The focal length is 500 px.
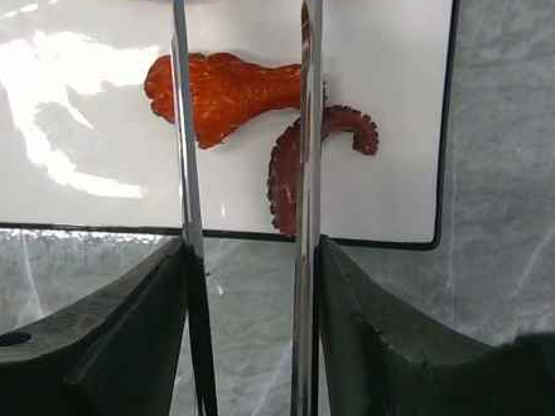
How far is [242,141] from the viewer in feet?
0.706

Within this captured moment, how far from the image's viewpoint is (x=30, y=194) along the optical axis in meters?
0.210

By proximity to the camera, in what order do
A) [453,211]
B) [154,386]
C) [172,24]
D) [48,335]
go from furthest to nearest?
[453,211] > [172,24] > [154,386] > [48,335]

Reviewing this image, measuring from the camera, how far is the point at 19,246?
23.5cm

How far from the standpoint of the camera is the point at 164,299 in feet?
0.377

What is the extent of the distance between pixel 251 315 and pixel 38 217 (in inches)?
4.26

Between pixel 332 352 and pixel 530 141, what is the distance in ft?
0.584

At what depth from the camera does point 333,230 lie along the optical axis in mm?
219

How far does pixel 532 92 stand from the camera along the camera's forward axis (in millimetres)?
231

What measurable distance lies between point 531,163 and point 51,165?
221 millimetres

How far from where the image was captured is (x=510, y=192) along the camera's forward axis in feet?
0.786

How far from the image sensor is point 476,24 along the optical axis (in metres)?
0.224

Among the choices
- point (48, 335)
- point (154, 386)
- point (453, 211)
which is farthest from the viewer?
point (453, 211)

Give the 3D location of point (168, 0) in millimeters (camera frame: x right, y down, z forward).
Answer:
(-46, -88, 205)

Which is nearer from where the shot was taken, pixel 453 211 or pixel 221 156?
pixel 221 156

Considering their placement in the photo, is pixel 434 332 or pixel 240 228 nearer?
pixel 434 332

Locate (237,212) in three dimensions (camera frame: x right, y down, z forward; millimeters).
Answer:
(-18, 2, 219)

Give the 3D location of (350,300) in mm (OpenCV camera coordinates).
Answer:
(14, 18, 96)

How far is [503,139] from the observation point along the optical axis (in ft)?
0.769

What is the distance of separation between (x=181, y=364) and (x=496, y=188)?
17.7 cm

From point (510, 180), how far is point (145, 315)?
0.199 metres

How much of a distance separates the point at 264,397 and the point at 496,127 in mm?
175

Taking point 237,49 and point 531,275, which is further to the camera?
point 531,275
